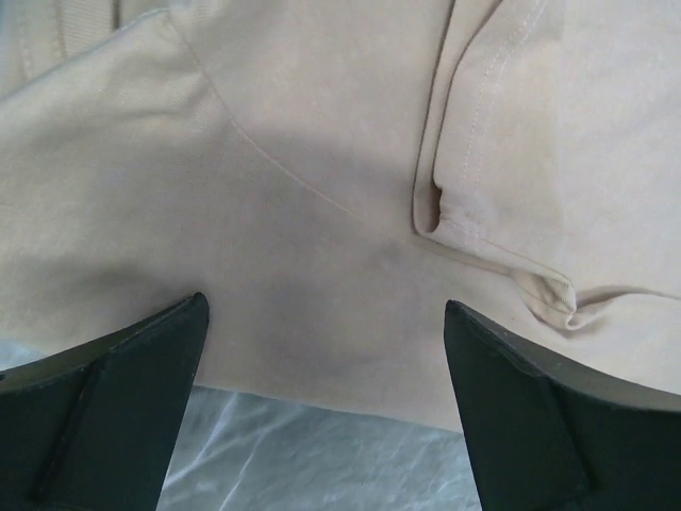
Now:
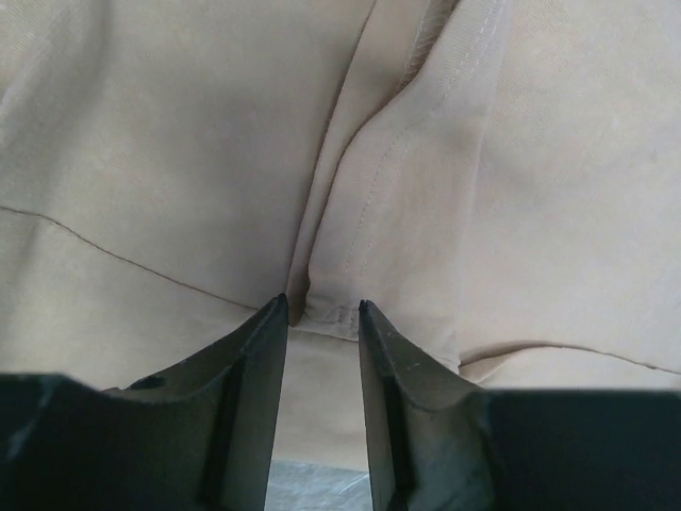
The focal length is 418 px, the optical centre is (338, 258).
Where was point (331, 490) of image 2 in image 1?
out of view
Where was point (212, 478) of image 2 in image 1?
on the gripper
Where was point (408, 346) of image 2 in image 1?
on the gripper
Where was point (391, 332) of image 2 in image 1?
on the gripper
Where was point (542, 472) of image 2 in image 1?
on the gripper
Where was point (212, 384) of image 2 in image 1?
on the gripper
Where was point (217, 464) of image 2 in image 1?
on the gripper
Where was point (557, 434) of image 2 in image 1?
on the gripper
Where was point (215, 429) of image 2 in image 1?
on the gripper
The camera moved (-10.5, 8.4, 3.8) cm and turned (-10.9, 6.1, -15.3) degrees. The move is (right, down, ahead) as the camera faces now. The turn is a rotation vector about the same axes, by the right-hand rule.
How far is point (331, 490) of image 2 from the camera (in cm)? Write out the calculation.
Same point in image 1: out of view, so can't triangulate
Depth ≈ 24.4 cm
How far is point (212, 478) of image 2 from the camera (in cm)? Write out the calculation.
Same point in image 1: it moves with the camera, so can't triangulate
Depth ≈ 6.9 cm
